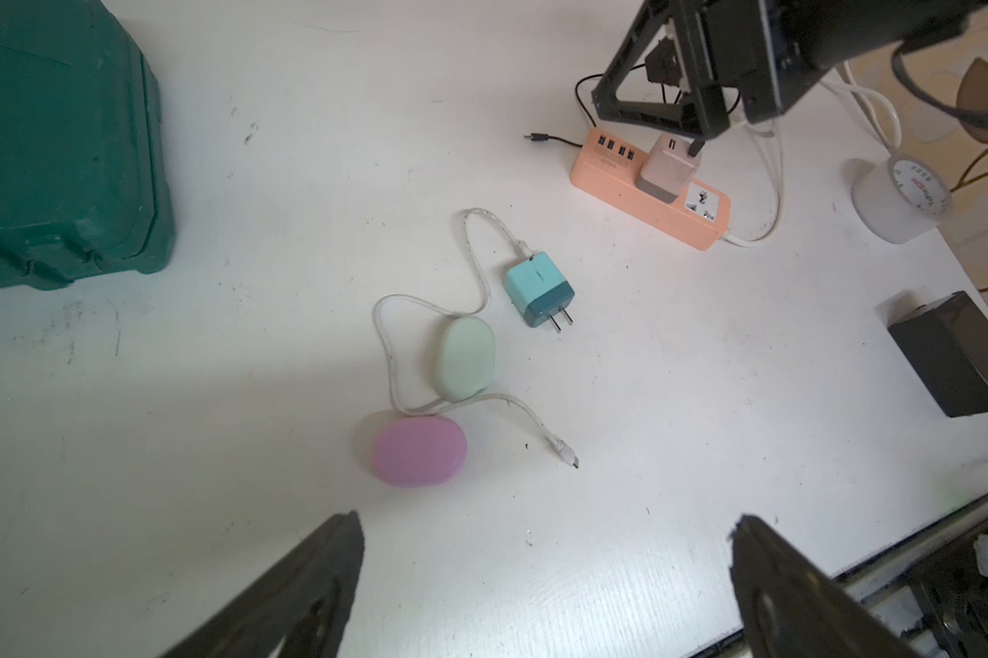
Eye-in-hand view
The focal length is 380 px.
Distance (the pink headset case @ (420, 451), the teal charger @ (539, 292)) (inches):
5.3
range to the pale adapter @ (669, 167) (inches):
12.7
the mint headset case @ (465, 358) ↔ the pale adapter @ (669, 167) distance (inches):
8.8
